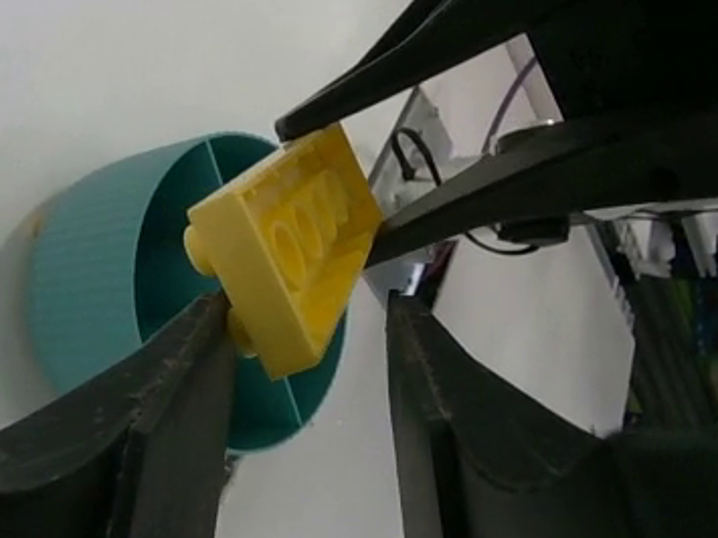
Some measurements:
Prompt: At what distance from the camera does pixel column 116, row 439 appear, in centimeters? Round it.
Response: I'd estimate 8 cm.

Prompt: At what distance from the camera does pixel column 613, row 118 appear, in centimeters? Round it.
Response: I'd estimate 18 cm.

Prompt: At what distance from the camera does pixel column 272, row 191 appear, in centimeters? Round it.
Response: I'd estimate 14 cm.

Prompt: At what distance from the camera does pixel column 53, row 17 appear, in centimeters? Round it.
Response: I'd estimate 40 cm.

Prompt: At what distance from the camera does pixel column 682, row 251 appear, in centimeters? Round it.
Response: I'd estimate 158 cm.

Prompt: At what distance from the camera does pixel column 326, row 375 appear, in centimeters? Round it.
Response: I'd estimate 42 cm.

